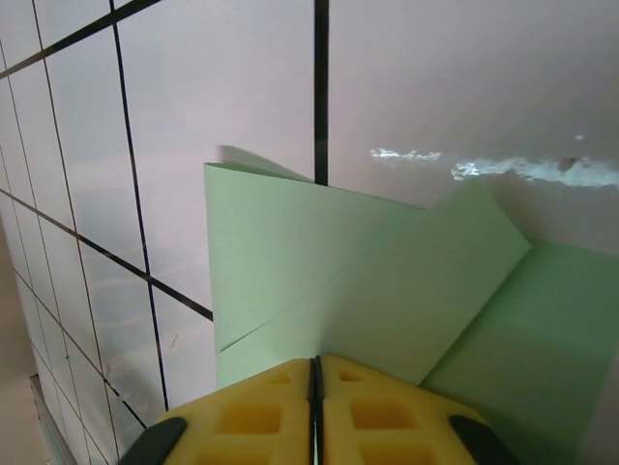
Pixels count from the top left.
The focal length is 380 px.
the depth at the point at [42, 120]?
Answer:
Maybe 23.1 cm.
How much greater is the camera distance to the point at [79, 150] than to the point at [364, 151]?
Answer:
11.9 cm behind.
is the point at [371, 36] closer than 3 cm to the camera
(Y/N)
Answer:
N
